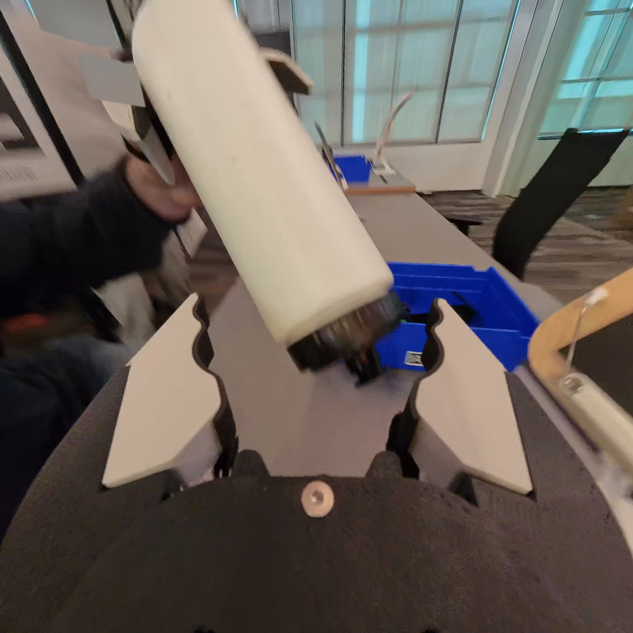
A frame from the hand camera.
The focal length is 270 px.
[request] What's the depth of point (x=227, y=467) in this frame in cm? Leave out the unit.
[reply] 31.5
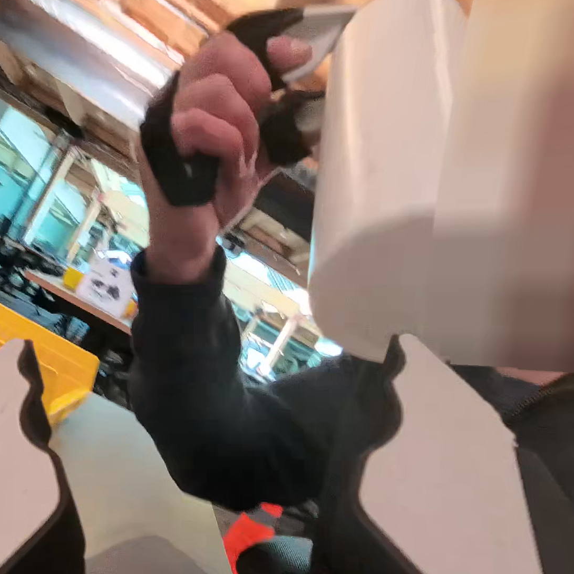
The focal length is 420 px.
[request] What's the depth of point (x=403, y=85) in this frame in cm? Leave out the unit.
[reply] 16.7
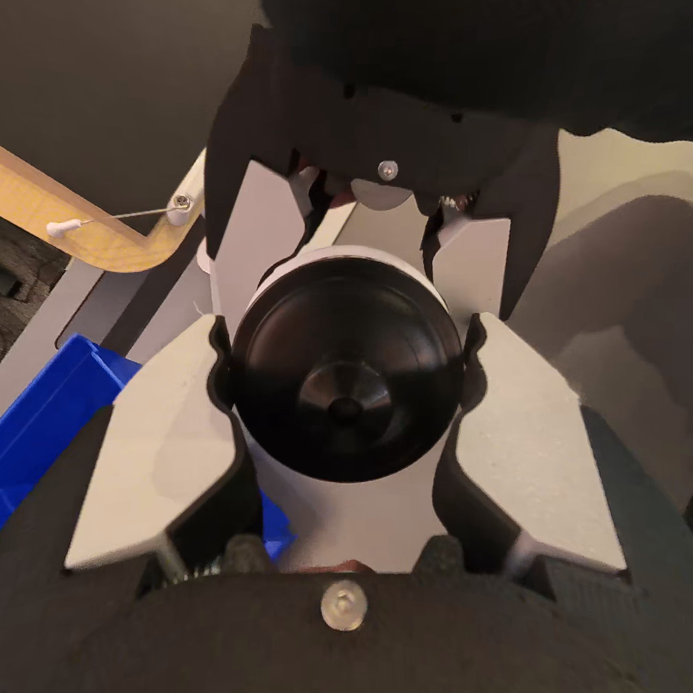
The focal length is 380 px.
[request] What's the depth of point (x=152, y=465) in this frame in cm? Leave out the unit.
[reply] 7.2
